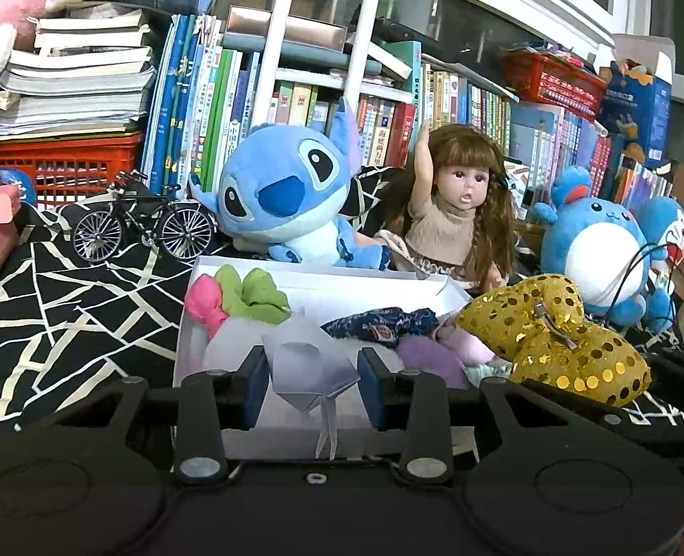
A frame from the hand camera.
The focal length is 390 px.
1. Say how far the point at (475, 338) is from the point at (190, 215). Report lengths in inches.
About 13.2 in
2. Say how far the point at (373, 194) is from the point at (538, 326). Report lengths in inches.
About 14.5 in
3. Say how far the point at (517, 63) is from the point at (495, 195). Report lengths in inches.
About 14.6 in
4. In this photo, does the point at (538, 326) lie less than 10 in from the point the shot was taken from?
Yes
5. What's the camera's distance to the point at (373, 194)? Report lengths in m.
About 0.520 m
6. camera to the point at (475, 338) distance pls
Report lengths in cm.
About 30.8 cm
